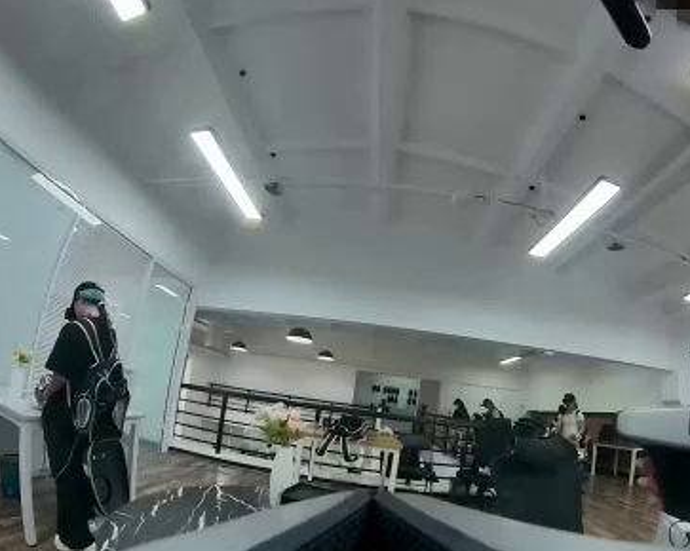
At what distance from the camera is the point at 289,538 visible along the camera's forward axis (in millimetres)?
55

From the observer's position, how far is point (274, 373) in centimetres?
444.0

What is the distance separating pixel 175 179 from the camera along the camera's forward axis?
2.930 m

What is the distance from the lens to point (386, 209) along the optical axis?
12.861 feet

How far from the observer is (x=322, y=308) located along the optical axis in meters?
3.878

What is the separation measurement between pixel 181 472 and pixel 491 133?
191.85 inches

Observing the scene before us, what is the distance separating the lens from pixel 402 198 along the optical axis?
150.35 inches

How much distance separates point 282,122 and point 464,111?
1.834m

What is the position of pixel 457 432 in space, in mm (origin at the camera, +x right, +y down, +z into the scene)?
(1512, 2045, 3241)

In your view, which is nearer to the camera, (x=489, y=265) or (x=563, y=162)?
(x=563, y=162)

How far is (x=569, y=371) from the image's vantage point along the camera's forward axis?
395.8 centimetres

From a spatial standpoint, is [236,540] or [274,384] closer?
[236,540]

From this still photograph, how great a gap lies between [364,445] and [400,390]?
86.07 inches

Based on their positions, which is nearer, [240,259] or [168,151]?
[168,151]

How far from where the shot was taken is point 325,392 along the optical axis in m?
4.285

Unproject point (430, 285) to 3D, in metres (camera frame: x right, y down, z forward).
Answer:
(1.171, 0.117, 3.871)

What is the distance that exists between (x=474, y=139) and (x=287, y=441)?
10.601 ft
